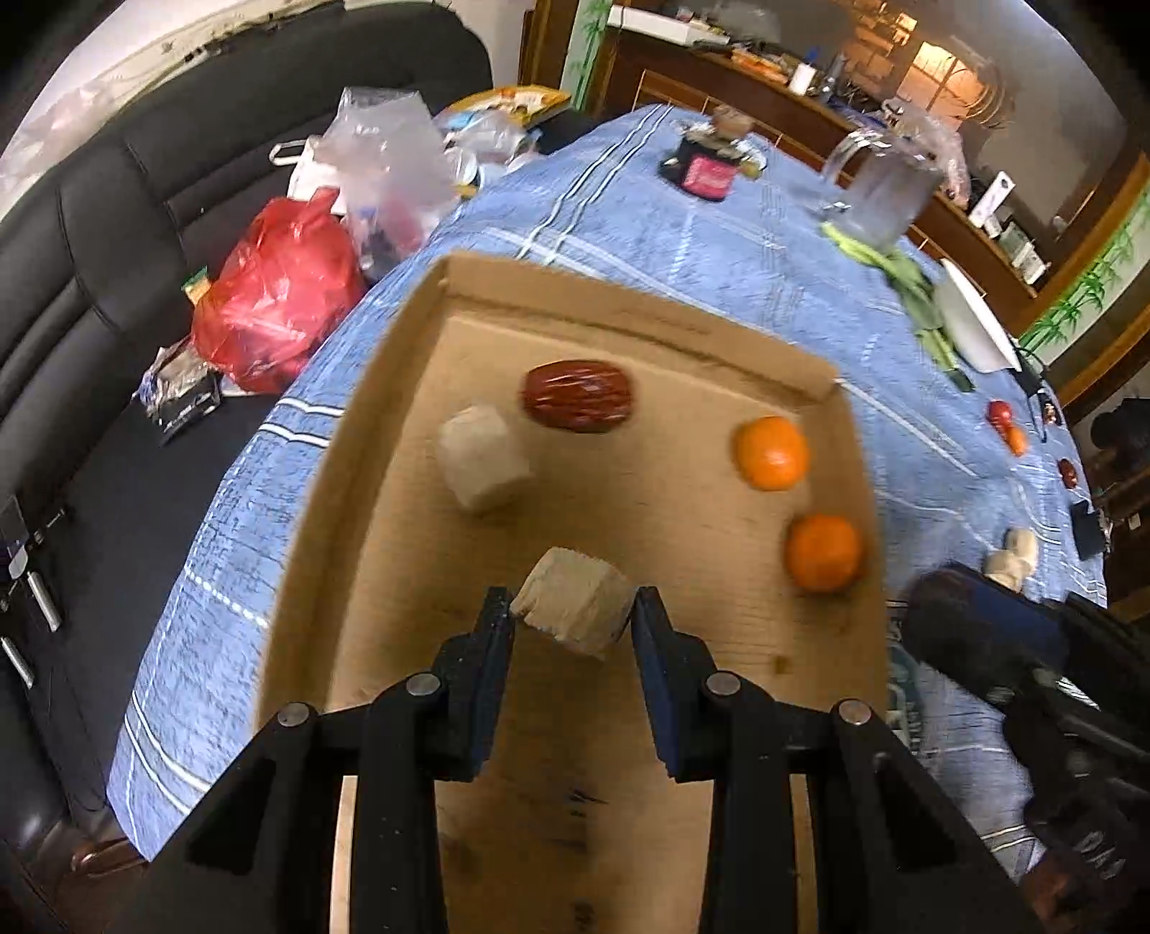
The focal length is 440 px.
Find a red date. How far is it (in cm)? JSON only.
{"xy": [579, 396], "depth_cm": 16.5}
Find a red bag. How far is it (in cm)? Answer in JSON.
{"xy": [281, 295], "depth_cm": 40.3}
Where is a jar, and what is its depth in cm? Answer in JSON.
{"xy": [709, 169], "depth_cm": 29.2}
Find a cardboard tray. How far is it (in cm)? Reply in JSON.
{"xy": [633, 324], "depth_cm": 18.9}
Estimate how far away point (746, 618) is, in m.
0.16
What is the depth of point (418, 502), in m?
0.15
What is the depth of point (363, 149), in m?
0.40
